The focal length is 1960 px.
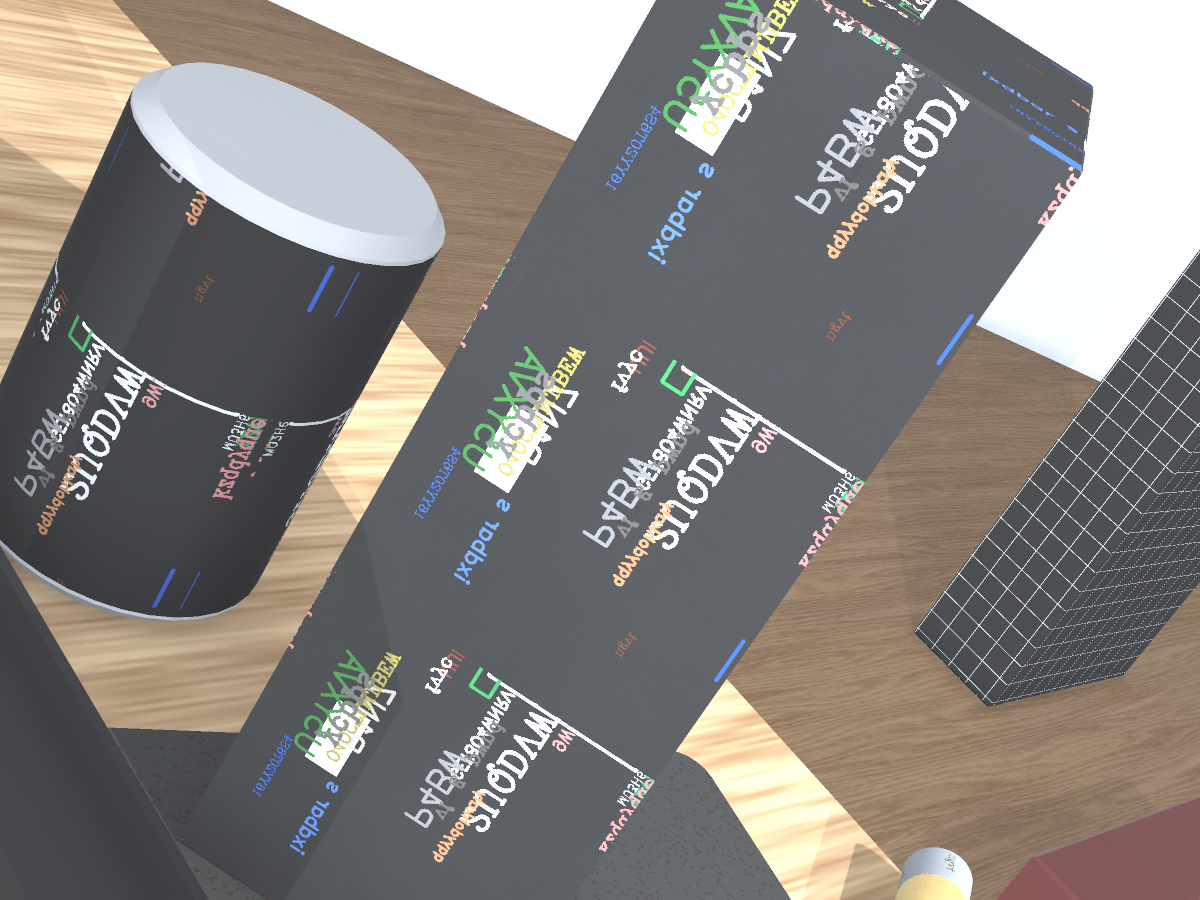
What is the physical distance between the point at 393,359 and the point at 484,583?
0.274 m

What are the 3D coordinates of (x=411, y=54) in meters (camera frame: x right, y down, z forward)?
(-0.362, -0.759, 3.763)

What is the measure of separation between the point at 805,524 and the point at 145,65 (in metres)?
0.451

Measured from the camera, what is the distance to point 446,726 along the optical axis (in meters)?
0.369

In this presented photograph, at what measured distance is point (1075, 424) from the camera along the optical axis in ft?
8.830

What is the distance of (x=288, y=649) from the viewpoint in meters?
0.372

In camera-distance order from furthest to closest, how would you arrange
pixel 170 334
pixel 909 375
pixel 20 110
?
pixel 20 110 → pixel 170 334 → pixel 909 375

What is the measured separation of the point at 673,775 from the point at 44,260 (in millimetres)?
232

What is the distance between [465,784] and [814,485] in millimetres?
93

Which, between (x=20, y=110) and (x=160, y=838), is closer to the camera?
(x=160, y=838)

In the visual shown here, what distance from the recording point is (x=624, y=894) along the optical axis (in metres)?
0.454

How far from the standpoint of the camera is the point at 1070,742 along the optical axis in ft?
9.291

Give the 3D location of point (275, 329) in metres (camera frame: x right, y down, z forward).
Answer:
(-0.068, -0.025, 0.409)

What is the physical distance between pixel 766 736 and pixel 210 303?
0.222 meters

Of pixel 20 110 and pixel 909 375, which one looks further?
pixel 20 110

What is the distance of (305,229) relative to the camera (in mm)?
399

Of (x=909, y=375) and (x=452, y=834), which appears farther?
(x=452, y=834)

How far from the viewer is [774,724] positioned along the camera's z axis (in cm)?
244.8

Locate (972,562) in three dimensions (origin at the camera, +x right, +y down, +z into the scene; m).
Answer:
(0.531, 0.161, 2.797)

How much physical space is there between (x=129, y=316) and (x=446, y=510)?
0.325 feet

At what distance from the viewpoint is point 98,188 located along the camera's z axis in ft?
1.368

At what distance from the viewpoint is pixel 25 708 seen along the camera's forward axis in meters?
0.399

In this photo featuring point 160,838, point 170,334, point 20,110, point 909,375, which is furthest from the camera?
point 20,110
